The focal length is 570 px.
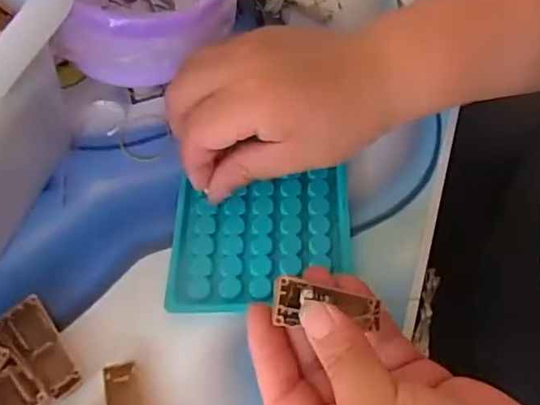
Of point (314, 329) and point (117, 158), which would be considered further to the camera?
point (117, 158)

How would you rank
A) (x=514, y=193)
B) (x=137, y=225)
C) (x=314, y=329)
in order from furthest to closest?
(x=514, y=193), (x=137, y=225), (x=314, y=329)

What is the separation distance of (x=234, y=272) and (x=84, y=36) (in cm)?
14.5

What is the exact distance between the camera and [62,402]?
0.29 metres

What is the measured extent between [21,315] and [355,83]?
0.647ft

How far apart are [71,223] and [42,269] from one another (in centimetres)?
2.8

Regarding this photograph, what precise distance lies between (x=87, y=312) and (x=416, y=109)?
198mm

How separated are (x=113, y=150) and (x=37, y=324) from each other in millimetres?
105

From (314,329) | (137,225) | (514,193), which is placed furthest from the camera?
(514,193)

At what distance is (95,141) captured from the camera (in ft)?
1.16

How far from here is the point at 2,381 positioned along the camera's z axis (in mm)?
290

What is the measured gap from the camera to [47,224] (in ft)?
1.08

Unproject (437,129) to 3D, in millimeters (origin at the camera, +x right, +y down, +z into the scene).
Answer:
(98, -43, 325)

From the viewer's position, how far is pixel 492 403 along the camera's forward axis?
0.23 meters

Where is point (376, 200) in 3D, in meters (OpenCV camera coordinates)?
(0.061, -0.002, 0.326)

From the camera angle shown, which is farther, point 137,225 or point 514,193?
point 514,193

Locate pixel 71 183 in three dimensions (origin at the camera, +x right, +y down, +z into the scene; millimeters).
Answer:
(-113, -13, 341)

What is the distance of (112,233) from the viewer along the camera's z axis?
326 millimetres

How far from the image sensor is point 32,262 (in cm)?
31.7

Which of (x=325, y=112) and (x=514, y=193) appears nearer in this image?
(x=325, y=112)

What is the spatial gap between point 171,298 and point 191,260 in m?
0.02

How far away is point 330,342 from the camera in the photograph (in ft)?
0.81

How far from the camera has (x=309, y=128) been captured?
10.73 inches
